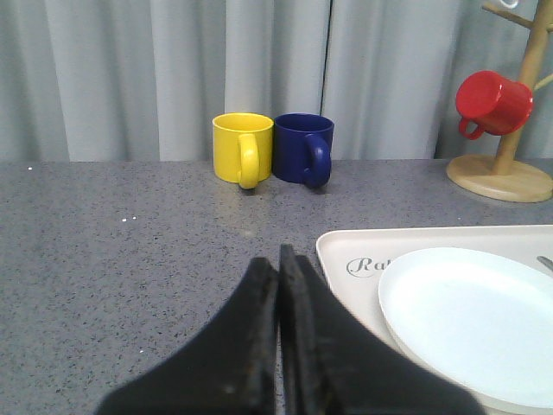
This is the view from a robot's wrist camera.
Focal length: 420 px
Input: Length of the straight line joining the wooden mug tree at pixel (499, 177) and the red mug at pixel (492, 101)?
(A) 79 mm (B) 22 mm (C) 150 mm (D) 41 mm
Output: (C) 150 mm
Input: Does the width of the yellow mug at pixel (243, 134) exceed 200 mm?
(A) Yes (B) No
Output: (B) No
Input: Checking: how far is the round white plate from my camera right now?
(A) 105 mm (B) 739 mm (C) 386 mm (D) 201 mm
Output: (C) 386 mm
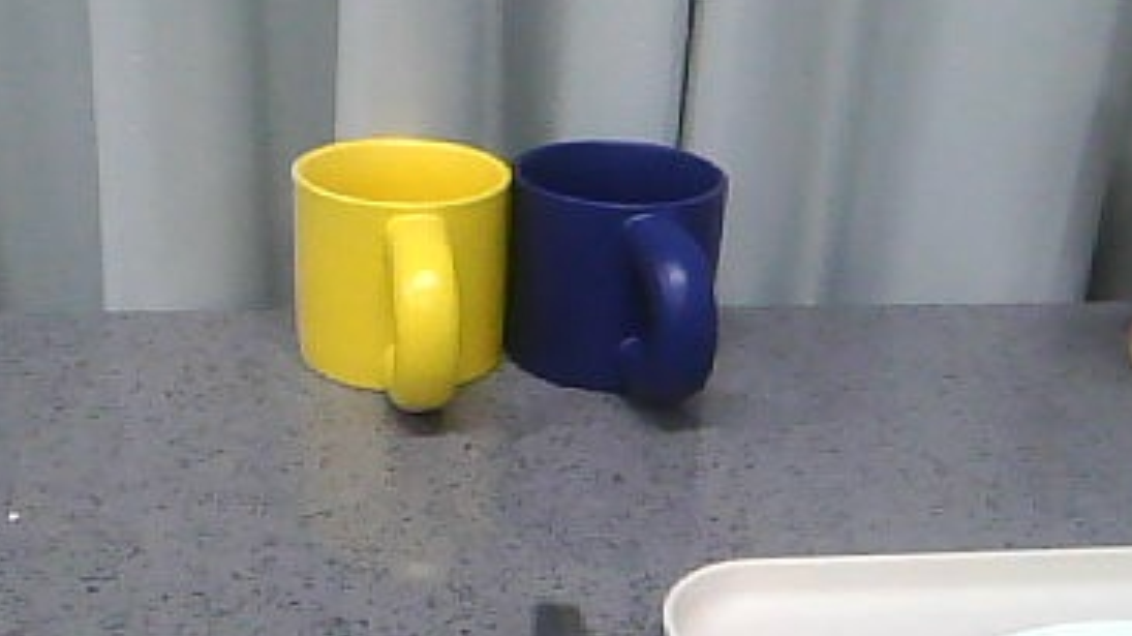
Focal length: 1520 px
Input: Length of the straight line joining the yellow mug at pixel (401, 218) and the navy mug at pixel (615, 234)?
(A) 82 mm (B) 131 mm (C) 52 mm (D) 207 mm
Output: (A) 82 mm
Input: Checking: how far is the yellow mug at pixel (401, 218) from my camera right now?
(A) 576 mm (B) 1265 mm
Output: (A) 576 mm
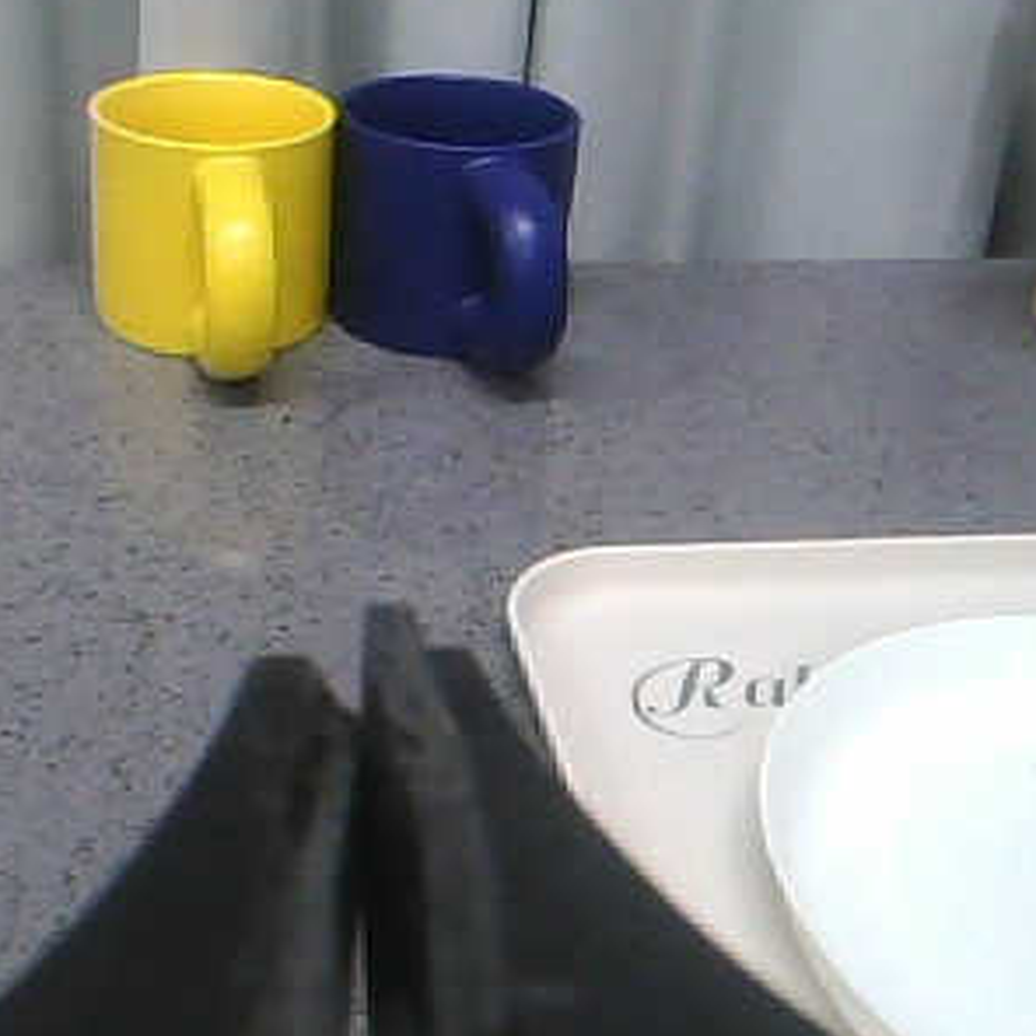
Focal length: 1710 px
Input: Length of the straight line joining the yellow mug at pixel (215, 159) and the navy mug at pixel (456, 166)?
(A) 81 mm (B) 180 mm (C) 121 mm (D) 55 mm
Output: (A) 81 mm
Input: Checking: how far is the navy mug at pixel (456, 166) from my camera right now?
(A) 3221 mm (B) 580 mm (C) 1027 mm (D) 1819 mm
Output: (B) 580 mm
